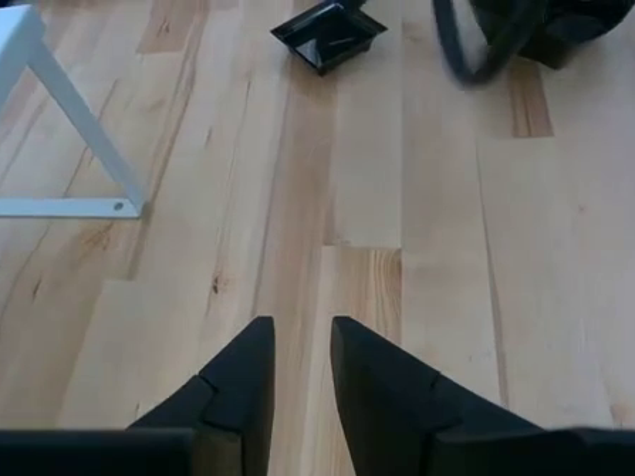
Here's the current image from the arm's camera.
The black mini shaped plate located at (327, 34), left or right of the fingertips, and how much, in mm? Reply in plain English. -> Laterally, the black mini shaped plate located at (327, 34) lies away from the gripper tips by 36 millimeters to the right.
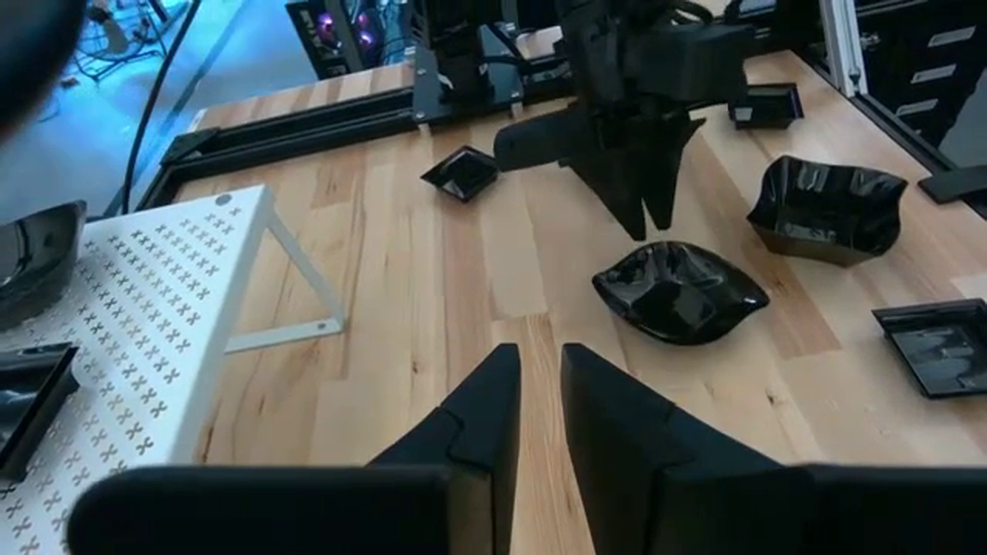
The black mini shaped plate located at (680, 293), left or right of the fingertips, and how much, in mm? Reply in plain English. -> Laterally, the black mini shaped plate located at (680, 293) lies away from the gripper tips by 109 millimeters to the right.
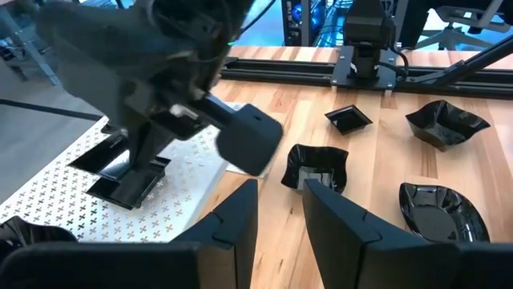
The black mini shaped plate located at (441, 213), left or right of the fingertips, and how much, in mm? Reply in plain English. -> Laterally, the black mini shaped plate located at (441, 213) lies away from the gripper tips by 215 millimeters to the right.
